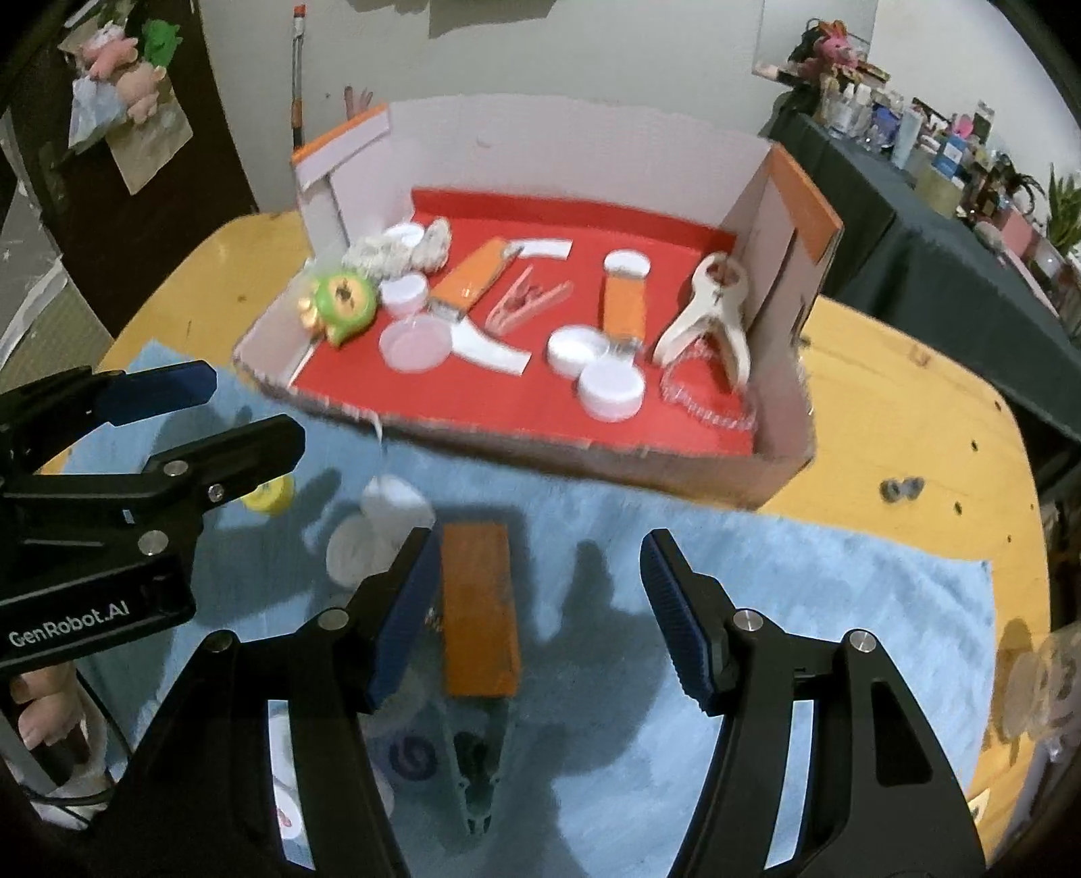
For this photo, is the cardboard box at 659,163 or the orange block at 482,660 closer to the camera? Reply in plain English.
=> Of the cardboard box at 659,163 and the orange block at 482,660, the camera is closer to the orange block.
What's the actual width across the white cap at 609,385? (Unit: m) Reply in plain English.
=> The real-world width of the white cap at 609,385 is close to 0.03m.
Tell me the distance between the camera and the white cap at 609,385. (Unit: m) Reply in plain English.
=> From the lens, the white cap at 609,385 is about 0.18m away.
